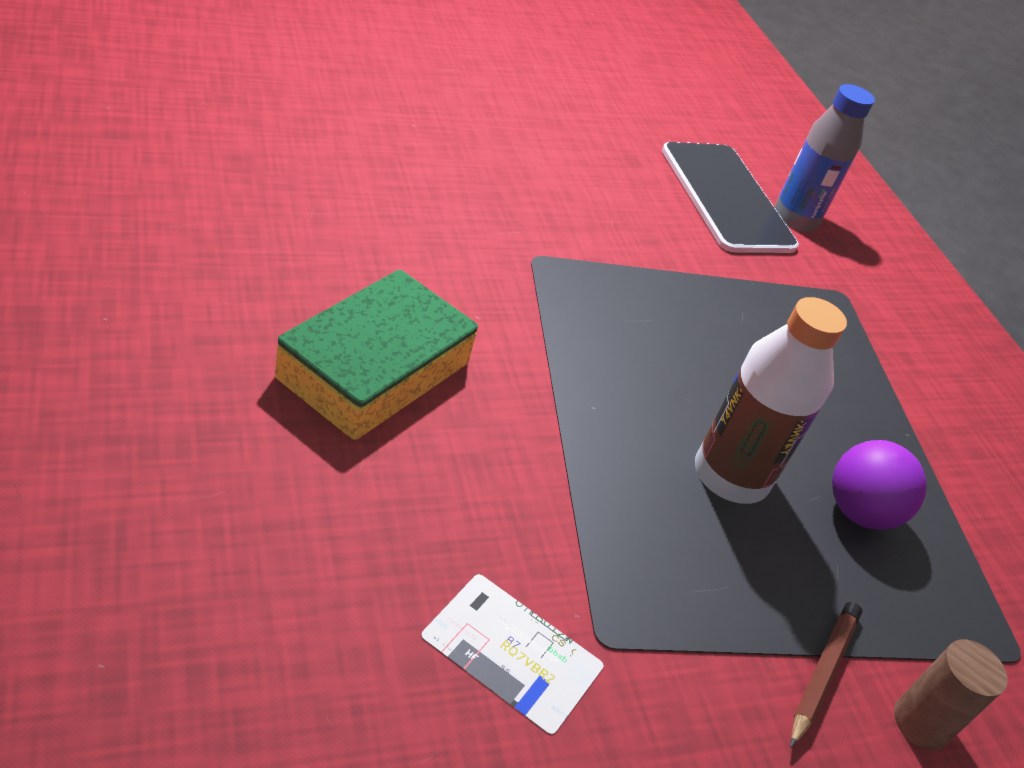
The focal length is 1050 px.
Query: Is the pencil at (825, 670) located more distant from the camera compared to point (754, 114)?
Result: nope
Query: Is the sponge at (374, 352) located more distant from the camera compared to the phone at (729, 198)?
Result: nope
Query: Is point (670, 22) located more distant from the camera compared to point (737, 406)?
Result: yep
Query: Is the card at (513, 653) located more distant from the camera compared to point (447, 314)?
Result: nope
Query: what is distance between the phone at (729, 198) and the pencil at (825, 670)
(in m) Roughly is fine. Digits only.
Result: 0.47
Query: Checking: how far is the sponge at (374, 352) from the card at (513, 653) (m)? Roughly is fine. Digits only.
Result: 0.20
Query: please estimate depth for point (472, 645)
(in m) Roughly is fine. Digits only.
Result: 0.55
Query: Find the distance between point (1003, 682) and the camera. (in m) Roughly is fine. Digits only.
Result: 0.54
